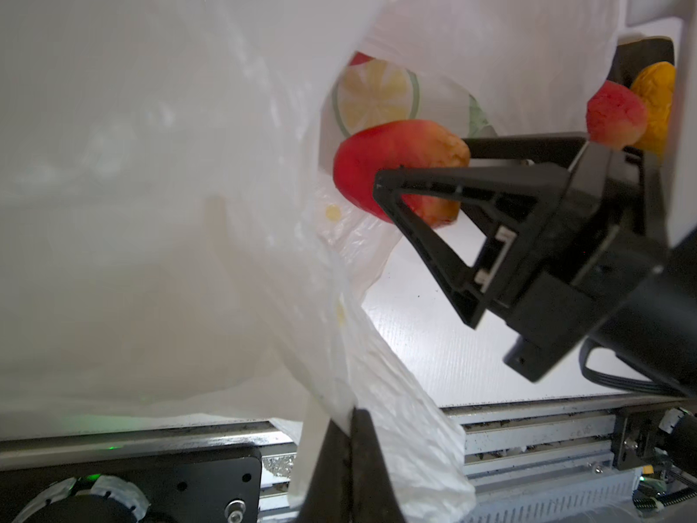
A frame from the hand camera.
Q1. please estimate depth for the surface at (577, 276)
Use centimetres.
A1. Estimated at 9.8 centimetres.

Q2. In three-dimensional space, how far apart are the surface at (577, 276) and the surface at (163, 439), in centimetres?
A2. My estimate is 25.0 centimetres.

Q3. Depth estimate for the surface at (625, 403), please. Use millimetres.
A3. I'd say 348 millimetres.

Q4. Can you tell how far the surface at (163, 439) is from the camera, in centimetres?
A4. Close to 19.8 centimetres.

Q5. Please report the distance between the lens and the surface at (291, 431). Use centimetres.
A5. The surface at (291, 431) sits about 22.2 centimetres away.

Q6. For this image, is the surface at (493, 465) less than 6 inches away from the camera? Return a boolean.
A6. false

